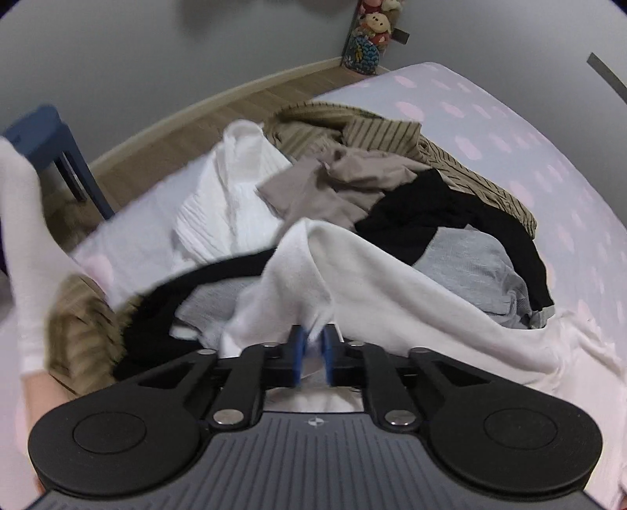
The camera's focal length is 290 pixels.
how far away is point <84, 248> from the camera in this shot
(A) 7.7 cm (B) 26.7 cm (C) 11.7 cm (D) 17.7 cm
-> (B) 26.7 cm
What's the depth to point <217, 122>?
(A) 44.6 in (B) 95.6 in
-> (A) 44.6 in
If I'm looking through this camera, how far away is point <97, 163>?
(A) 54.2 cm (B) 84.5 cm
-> (B) 84.5 cm
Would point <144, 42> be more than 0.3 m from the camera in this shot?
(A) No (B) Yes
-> (B) Yes
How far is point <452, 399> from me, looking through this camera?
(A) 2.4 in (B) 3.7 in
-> (A) 2.4 in
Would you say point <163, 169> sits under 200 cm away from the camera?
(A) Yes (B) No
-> (A) Yes
